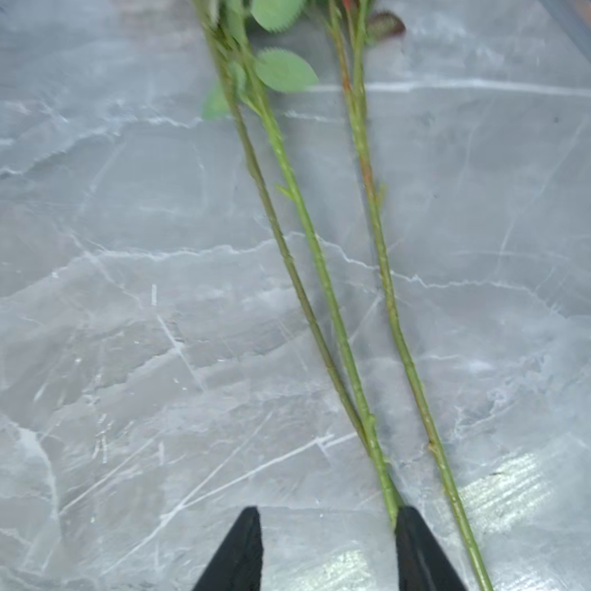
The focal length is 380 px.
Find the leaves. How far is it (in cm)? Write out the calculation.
Pixel: (283, 70)
Edges: (255, 70), (313, 70)
Size in pixels = 313 − 255 = 58 px
True size ≈ 3.2 cm
Depth = focal length × true size ÷ size in pixels = 380 × 3.2 ÷ 58 = 21.0 cm
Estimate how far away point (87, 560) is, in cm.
20.0
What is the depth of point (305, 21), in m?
0.24
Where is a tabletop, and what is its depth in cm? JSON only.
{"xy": [34, 333], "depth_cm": 23.1}
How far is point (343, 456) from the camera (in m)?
0.19
